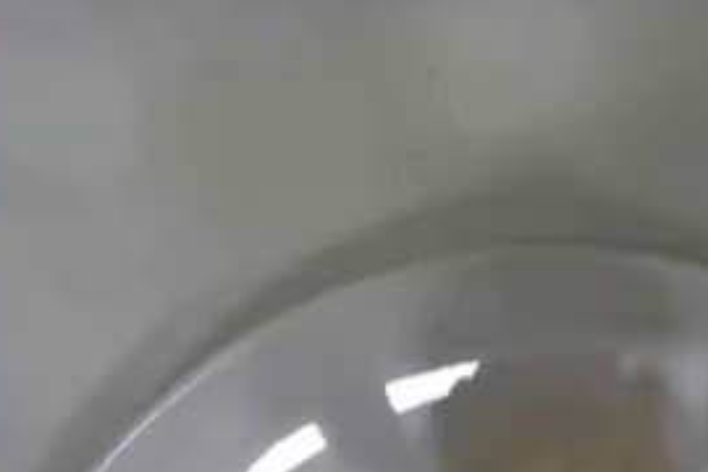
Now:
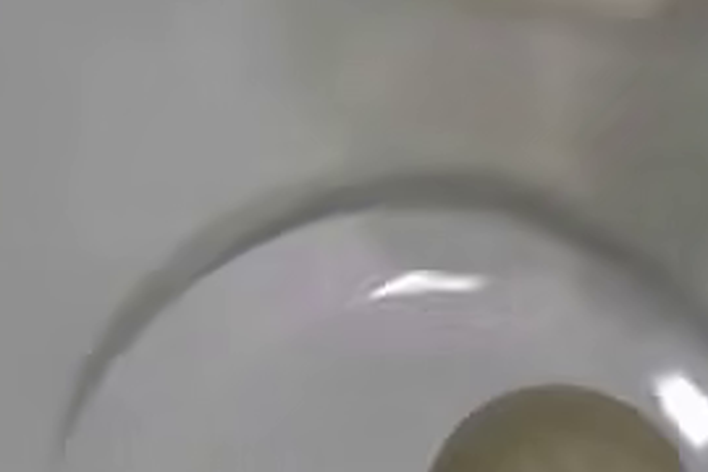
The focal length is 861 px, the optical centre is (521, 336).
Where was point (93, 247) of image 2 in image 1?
[3, 386]
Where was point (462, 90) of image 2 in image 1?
[492, 23]
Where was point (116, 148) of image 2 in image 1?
[8, 231]
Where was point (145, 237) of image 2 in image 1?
[76, 352]
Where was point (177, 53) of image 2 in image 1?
[66, 74]
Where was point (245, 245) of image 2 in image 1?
[224, 329]
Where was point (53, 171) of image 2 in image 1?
out of view
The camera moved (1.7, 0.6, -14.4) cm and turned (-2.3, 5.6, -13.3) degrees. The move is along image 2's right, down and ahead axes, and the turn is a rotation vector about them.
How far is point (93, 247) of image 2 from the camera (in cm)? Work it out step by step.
In image 1: (3, 386)
Lens distortion: small
With the camera's turn undone = (3, 386) rotated by (2.3, -5.6, 13.3) degrees = (-113, 215)
Parallax in x = -113 − 93 = -206 px
Pixels from centre = -113 − 521 = -634 px
Depth = (focal length × move right − pixels from centre × move ahead) / parallax = (861 × 1.7 − (-634) × (-14.4)) / (-206) = (1463.7 − 9129.6) / (-206) = -7665.9 / (-206) = 37.2 cm
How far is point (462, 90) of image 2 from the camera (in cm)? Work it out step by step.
In image 1: (492, 23)
Lens distortion: small
With the camera's turn undone = (492, 23) rotated by (2.3, -5.6, 13.3) degrees = (485, -26)
Parallax in y = -26 − 90 = -116 px
Pixels from centre = -26 − 336 = -362 px
Depth = (focal length × move down − pixels from centre × move ahead) / parallax = (861 × 0.6 − (-362) × (-14.4)) / (-116) = (516.6 − 5212.8) / (-116) = -4696.2 / (-116) = 40.5 cm
